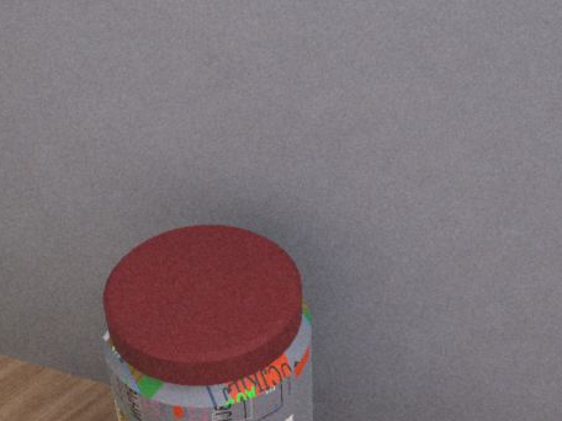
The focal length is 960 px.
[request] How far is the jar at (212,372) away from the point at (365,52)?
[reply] Roughly 113 millimeters.
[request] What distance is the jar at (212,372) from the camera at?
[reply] Roughly 301 millimeters.
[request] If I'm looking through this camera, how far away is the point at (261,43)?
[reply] Roughly 320 millimeters.
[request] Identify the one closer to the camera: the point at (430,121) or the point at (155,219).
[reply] The point at (430,121).
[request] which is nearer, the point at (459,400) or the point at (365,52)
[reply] The point at (365,52).
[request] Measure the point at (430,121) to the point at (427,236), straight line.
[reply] Roughly 49 millimeters.
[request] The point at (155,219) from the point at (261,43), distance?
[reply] Roughly 101 millimeters.
